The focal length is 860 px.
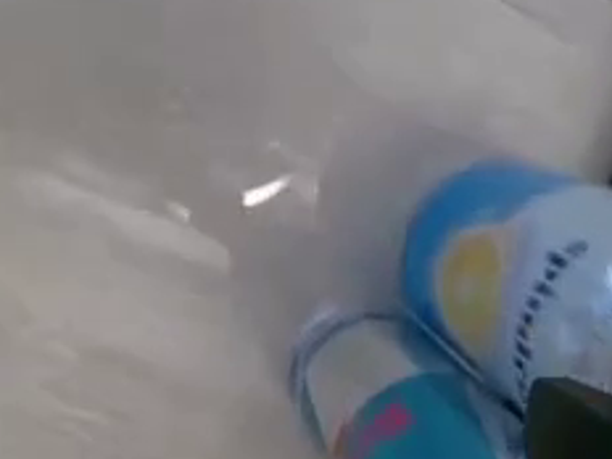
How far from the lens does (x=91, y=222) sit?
287mm

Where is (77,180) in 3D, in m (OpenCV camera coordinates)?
(-0.077, -0.016, 0.283)

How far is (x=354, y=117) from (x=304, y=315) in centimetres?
7.3

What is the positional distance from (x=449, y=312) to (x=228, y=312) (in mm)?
83

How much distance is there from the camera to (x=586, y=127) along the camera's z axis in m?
0.327

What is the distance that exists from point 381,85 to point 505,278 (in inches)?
3.81

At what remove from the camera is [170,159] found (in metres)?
0.290

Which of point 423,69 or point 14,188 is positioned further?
point 423,69

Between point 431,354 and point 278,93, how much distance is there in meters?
0.100

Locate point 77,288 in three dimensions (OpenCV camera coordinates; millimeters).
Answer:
(-80, 21, 291)

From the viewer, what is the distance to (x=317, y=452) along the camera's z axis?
1.083ft

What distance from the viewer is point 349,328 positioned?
30.1 cm

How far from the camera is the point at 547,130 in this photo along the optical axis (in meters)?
0.323

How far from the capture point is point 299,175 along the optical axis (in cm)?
30.3

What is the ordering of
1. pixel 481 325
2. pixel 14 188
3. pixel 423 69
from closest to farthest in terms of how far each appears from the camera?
pixel 481 325 < pixel 14 188 < pixel 423 69

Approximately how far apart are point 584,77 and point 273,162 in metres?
0.114

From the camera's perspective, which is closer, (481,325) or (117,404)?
(481,325)

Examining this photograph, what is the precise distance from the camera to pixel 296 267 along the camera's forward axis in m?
0.311

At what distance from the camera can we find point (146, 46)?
279 mm

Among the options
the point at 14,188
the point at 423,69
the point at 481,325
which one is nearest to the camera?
the point at 481,325

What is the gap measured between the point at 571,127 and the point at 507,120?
24mm

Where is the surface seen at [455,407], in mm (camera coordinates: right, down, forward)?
(38, 47, 234)

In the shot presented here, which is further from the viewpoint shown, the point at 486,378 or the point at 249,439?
the point at 249,439
